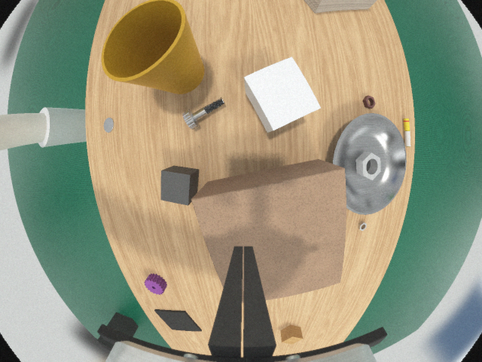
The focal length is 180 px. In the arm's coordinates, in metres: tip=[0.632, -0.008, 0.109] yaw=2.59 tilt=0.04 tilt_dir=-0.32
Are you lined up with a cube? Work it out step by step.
Cube: at (178, 184)
Going straight down, the gripper lands at: (244, 227)
Error right in the picture ≈ -0.075 m
Error up in the picture ≈ 0.030 m
Picture right, in the arm's axes = (cos(yaw), sin(yaw)) = (cos(2.59), sin(2.59)) = (-0.852, 0.524)
Picture up, in the arm's axes = (-sin(yaw), cos(yaw)) = (-0.524, -0.852)
Move = error right * picture right + error up * picture up = -0.075 * (-0.852, 0.524) + 0.030 * (-0.524, -0.852) = (0.048, -0.065) m
New position = tip + move = (0.632, -0.008) + (0.048, -0.065) = (0.680, -0.073) m
Length of the move = sqrt(0.048^2 + (-0.065)^2) = 0.081 m
Lined up (within 0.02 m)? 0.081 >= 0.02, so no
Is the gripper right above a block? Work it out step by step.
Block: at (280, 94)
Going straight down, the gripper lands at: (244, 227)
Error right in the picture ≈ 0.030 m
Error up in the picture ≈ 0.119 m
Picture right, in the arm's axes = (cos(yaw), sin(yaw)) = (cos(2.59), sin(2.59)) = (-0.852, 0.524)
Picture up, in the arm's axes = (-sin(yaw), cos(yaw)) = (-0.524, -0.852)
Move = error right * picture right + error up * picture up = 0.030 * (-0.852, 0.524) + 0.119 * (-0.524, -0.852) = (-0.088, -0.086) m
New position = tip + move = (0.632, -0.008) + (-0.088, -0.086) = (0.544, -0.094) m
Length of the move = sqrt((-0.088)^2 + (-0.086)^2) = 0.123 m
Lined up (within 0.02 m)? 0.123 >= 0.02, so no
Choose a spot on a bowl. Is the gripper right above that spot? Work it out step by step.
Bowl: at (383, 145)
Going straight down, the gripper lands at: (244, 227)
Error right in the picture ≈ 0.196 m
Error up in the picture ≈ 0.082 m
Picture right, in the arm's axes = (cos(yaw), sin(yaw)) = (cos(2.59), sin(2.59)) = (-0.852, 0.524)
Picture up, in the arm's axes = (-sin(yaw), cos(yaw)) = (-0.524, -0.852)
Move = error right * picture right + error up * picture up = 0.196 * (-0.852, 0.524) + 0.082 * (-0.524, -0.852) = (-0.210, 0.033) m
New position = tip + move = (0.632, -0.008) + (-0.210, 0.033) = (0.422, 0.025) m
Length of the move = sqrt((-0.210)^2 + 0.033^2) = 0.213 m
Lined up (within 0.02 m)? 0.213 >= 0.02, so no
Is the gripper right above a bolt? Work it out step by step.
Bolt: at (200, 113)
Going straight down, the gripper lands at: (244, 227)
Error right in the picture ≈ -0.053 m
Error up in the picture ≈ 0.108 m
Picture right, in the arm's axes = (cos(yaw), sin(yaw)) = (cos(2.59), sin(2.59)) = (-0.852, 0.524)
Picture up, in the arm's axes = (-sin(yaw), cos(yaw)) = (-0.524, -0.852)
Move = error right * picture right + error up * picture up = -0.053 * (-0.852, 0.524) + 0.108 * (-0.524, -0.852) = (-0.011, -0.120) m
New position = tip + move = (0.632, -0.008) + (-0.011, -0.120) = (0.621, -0.128) m
Length of the move = sqrt((-0.011)^2 + (-0.120)^2) = 0.121 m
Lined up (within 0.02 m)? 0.121 >= 0.02, so no
